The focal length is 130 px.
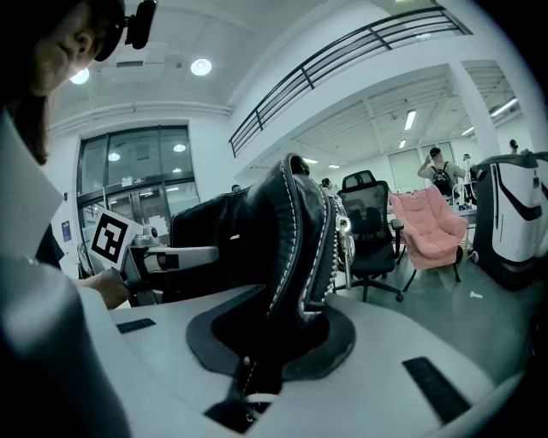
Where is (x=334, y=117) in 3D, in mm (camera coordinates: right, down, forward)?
(1180, -2071, 2082)

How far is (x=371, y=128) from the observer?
98.79 inches

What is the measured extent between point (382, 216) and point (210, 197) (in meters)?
3.794

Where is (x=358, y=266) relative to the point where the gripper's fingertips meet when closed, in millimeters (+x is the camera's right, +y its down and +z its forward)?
(620, 295, 732)

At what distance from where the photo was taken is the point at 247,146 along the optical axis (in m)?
3.038

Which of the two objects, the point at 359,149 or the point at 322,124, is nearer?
the point at 322,124

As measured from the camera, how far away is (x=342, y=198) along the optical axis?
1260 mm

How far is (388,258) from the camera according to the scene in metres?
0.737

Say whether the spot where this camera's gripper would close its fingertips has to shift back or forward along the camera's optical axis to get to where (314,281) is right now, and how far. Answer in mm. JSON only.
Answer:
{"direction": "back", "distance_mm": 34}

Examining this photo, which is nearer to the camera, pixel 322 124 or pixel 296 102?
pixel 296 102

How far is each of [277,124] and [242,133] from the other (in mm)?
1495

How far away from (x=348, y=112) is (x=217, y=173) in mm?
3623

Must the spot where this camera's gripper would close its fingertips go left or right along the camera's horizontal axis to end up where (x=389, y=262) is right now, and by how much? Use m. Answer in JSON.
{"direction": "right", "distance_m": 0.784}

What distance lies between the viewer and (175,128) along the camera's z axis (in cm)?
285.4

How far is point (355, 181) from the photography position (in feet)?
3.723

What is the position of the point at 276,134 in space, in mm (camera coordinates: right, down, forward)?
(5, -1693, 2298)

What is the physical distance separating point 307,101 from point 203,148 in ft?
10.204

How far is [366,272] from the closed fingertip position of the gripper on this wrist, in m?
0.961

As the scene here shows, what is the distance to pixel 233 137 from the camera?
3.537m

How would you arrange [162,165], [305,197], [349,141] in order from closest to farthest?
[305,197], [162,165], [349,141]

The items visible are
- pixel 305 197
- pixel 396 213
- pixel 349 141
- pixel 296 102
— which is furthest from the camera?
pixel 349 141

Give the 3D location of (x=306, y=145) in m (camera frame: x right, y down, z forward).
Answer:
(0.847, -2.106, 3.288)

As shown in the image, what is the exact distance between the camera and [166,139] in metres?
2.728

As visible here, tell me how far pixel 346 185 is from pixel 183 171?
12.950 feet

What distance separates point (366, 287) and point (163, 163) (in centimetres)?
485.9

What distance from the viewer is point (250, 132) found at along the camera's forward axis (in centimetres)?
296.0

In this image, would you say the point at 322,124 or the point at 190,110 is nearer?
the point at 322,124
